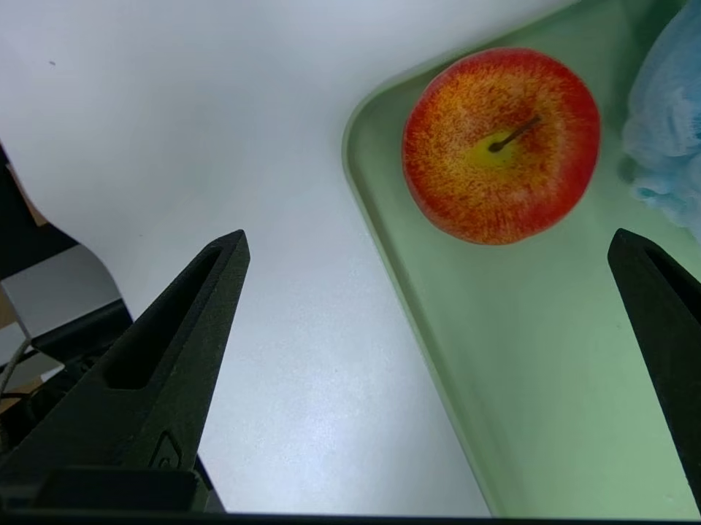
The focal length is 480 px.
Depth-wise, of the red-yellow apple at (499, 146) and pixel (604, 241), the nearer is the red-yellow apple at (499, 146).
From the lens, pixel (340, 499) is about 10 inches away.
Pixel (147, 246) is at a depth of 10 inches.
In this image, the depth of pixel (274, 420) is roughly 10 inches.
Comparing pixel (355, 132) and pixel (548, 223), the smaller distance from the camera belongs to pixel (548, 223).
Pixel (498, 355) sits 9 inches from the camera.
